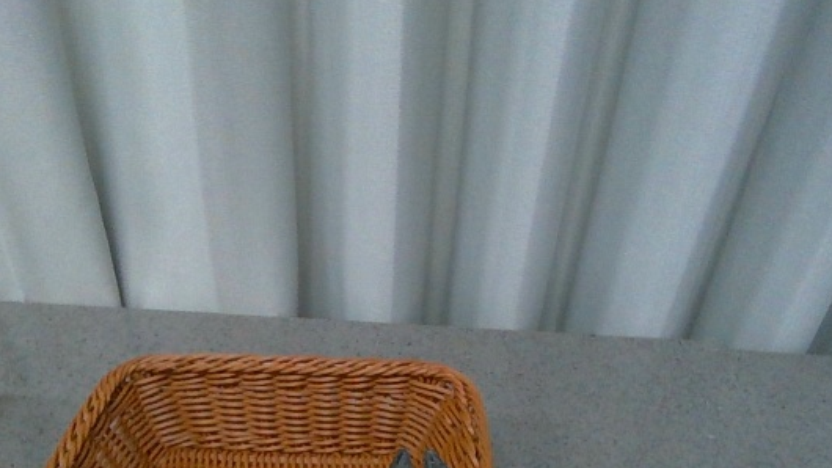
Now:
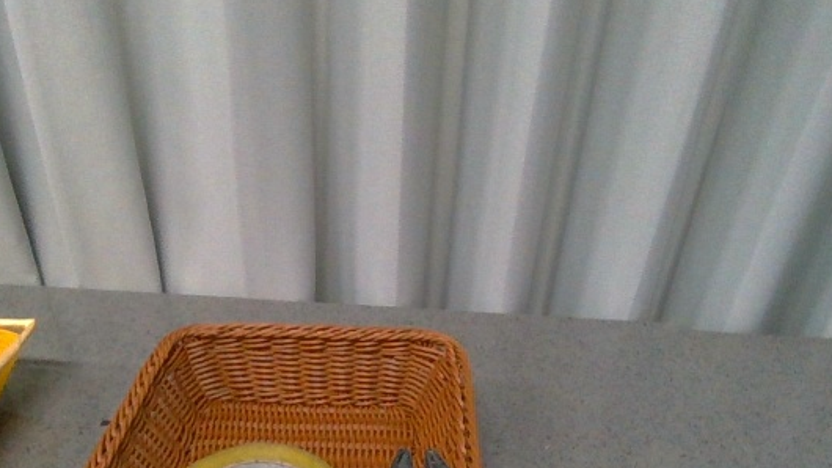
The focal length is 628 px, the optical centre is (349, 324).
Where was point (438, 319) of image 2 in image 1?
[441, 339]
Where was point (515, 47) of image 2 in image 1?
[535, 17]
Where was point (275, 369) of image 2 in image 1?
[245, 410]
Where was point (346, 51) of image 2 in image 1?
[330, 21]
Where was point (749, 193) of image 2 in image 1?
[807, 192]
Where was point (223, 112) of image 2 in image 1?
[184, 96]
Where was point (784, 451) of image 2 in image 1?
out of view
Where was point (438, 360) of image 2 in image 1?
[444, 400]
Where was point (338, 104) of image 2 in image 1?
[322, 87]
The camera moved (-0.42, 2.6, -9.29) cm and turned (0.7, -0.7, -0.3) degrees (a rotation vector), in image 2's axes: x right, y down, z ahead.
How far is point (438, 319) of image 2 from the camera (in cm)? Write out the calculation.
In image 1: (441, 339)
Lens distortion: small
Without the rotation = (441, 339) rotated by (-0.7, 0.7, 0.3) degrees = (449, 347)
Disparity in y = 347 - 319 = 28 px
Pixels from centre = 347 - 324 = 23 px
Depth = (focal length * move down - pixels from centre * move ahead) / disparity = (628 * 2.6 - 23 * (-9.29)) / 28 = (1632.8 - (-213.67)) / 28 = 1846.47 / 28 = 65.9 cm
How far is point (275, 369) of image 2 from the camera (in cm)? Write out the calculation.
In image 1: (245, 410)
Lens distortion: small
Without the rotation = (245, 410) rotated by (-0.7, 0.7, 0.3) degrees = (252, 417)
Disparity in y = 417 - 369 = 48 px
Pixels from centre = 417 - 324 = 93 px
Depth = (focal length * move down - pixels from centre * move ahead) / disparity = (628 * 2.6 - 93 * (-9.29)) / 48 = (1632.8 - (-863.97)) / 48 = 2496.77 / 48 = 52.0 cm
